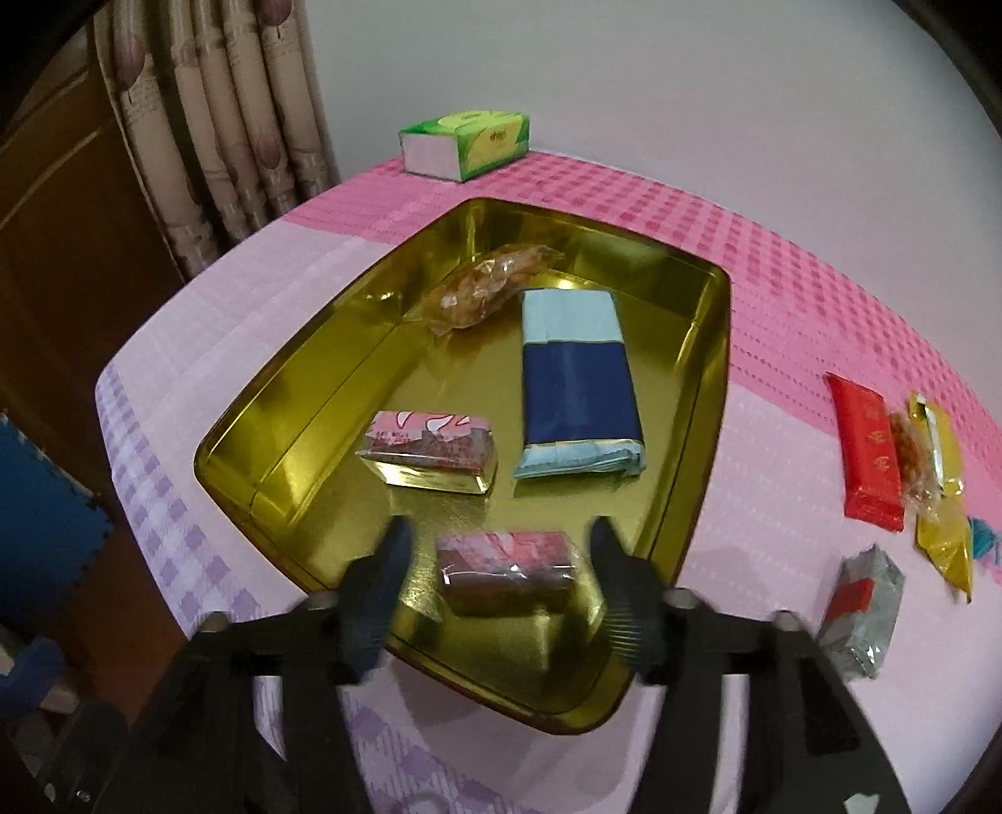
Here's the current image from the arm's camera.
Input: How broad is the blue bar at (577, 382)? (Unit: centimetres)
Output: Looks like 5.3 cm.
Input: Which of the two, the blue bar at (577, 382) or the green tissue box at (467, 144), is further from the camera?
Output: The green tissue box is the farther one.
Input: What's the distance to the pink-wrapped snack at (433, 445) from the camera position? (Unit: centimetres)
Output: About 14.3 cm.
